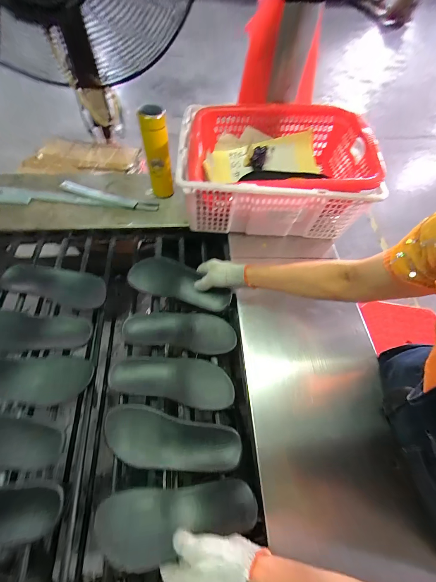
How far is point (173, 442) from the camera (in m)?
0.43
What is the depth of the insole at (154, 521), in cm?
39.2
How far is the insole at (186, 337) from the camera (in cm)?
54.7
